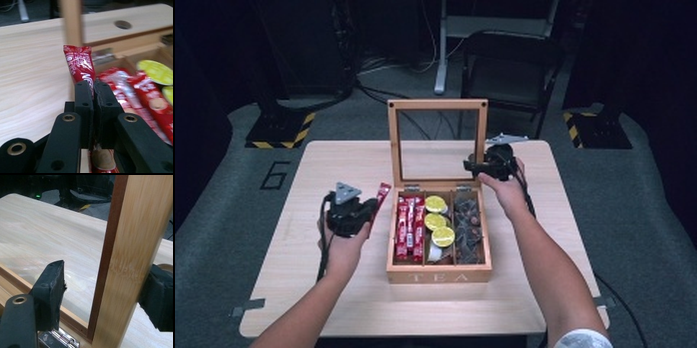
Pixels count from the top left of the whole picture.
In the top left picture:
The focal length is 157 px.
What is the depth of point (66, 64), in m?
0.316
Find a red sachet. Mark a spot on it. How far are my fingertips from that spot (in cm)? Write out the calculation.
Where the fingertips would meet: at (91, 96), depth ≈ 11.4 cm
Red sachet: at (79, 65), depth ≈ 11.7 cm
Forward = object depth − fingertip depth = 11.7 − 11.4 = 0.3 cm
Right of the fingertips ≈ -0.8 cm
Down from the fingertips ≈ -2.3 cm
Straight-line distance = √(forward² + right² + down²) = √(0.3² + (-0.8)² + (-2.3)²) = 2.5 cm
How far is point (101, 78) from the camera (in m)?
0.208
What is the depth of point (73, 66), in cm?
11.6
